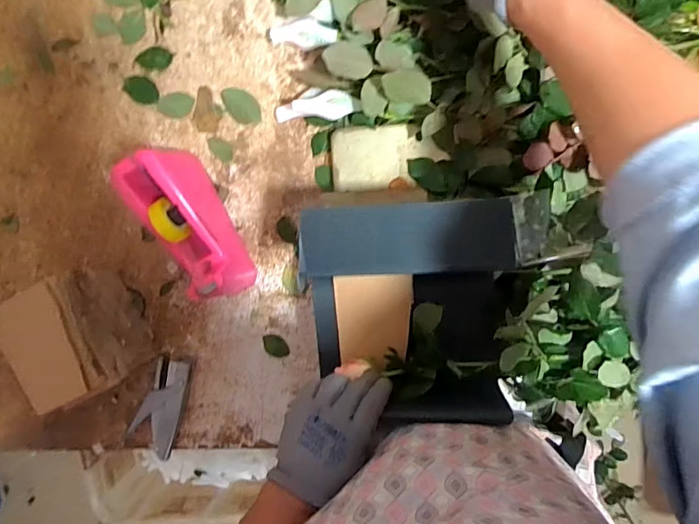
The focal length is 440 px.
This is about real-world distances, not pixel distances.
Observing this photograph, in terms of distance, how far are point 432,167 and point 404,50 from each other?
0.476ft

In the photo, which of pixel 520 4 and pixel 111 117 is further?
pixel 111 117

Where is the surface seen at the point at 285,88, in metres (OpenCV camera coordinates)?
(-0.085, -0.228, 0.580)

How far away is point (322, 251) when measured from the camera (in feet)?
1.451

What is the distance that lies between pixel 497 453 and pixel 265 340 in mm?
348

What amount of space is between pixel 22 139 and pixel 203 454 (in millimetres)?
1015

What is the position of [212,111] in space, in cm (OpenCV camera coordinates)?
(-18.2, -20.0, 58.8)

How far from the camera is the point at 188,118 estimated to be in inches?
23.12

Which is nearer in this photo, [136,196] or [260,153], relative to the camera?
[136,196]

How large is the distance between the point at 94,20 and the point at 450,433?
662mm

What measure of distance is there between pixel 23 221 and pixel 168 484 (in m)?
0.946

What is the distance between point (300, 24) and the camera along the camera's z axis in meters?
0.551

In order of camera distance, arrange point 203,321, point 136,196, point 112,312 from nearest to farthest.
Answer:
point 136,196
point 112,312
point 203,321

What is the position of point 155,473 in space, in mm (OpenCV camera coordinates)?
(-577, 629, 1313)

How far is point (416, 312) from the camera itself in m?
0.494

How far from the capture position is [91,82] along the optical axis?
0.591 metres

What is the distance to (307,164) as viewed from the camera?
59.4cm

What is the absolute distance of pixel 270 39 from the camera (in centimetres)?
56.9

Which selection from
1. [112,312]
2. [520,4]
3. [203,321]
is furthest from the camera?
[203,321]

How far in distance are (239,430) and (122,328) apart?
0.716ft

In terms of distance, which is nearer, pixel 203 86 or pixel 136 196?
pixel 136 196

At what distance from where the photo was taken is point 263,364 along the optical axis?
0.627 m

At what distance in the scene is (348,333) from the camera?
525mm
